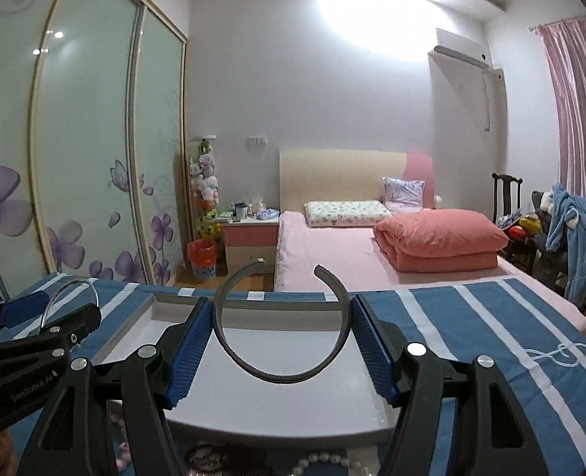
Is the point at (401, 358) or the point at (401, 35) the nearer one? the point at (401, 358)
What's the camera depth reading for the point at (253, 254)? 6.7 feet
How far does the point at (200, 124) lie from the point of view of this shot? 6.7 feet
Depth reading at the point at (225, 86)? 6.4 feet
